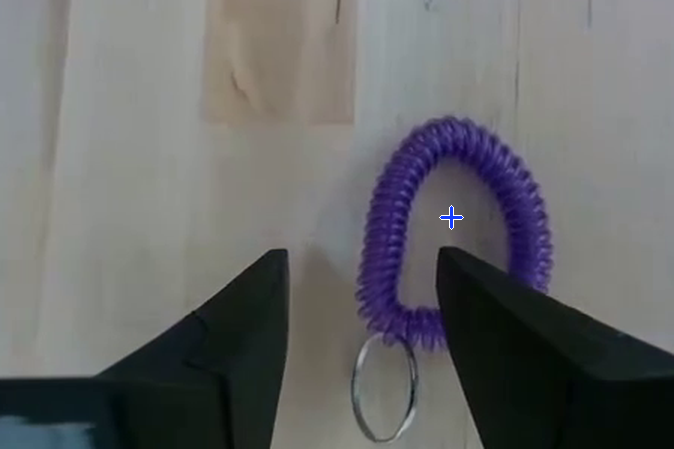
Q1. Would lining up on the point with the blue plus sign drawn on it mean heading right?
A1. yep

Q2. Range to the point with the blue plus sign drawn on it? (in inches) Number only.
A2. 4.9

